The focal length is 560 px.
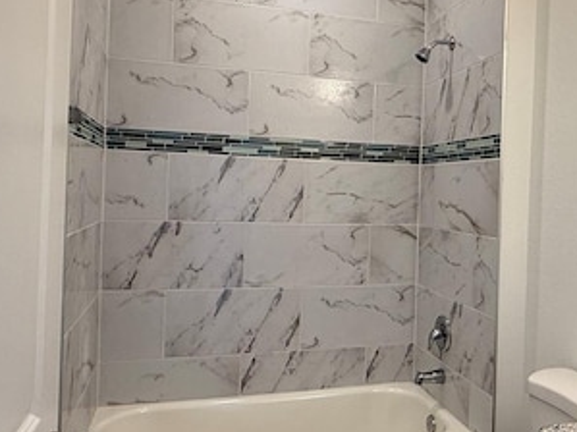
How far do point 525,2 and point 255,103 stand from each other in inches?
48.9

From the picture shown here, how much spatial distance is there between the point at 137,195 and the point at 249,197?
46 centimetres

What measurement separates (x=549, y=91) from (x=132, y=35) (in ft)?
5.62

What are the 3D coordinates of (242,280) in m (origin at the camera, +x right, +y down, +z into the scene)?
(-0.19, 0.29, 2.63)

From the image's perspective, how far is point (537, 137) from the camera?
1907 millimetres

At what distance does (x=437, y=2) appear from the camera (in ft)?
8.31

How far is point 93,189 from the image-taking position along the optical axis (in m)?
2.25

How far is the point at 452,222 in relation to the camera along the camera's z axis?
234 centimetres

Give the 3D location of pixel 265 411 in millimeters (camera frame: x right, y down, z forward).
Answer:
(-81, 872, 2603)

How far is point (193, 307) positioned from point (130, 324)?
0.86ft

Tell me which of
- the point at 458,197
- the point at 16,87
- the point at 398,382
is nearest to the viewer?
the point at 16,87

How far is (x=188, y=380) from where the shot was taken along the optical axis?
8.57 ft

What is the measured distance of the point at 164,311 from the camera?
2.57 meters

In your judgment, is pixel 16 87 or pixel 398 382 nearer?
pixel 16 87

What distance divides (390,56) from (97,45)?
128 centimetres

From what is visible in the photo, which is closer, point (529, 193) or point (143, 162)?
point (529, 193)

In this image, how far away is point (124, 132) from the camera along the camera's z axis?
250cm

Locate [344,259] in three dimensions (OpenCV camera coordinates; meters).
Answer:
(0.28, 0.21, 2.69)

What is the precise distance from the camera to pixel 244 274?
2.63m

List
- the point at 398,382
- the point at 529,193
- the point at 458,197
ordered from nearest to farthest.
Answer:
the point at 529,193 < the point at 458,197 < the point at 398,382

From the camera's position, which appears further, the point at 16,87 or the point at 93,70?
the point at 93,70

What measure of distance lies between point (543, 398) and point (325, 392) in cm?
125

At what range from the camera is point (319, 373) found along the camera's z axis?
270 cm
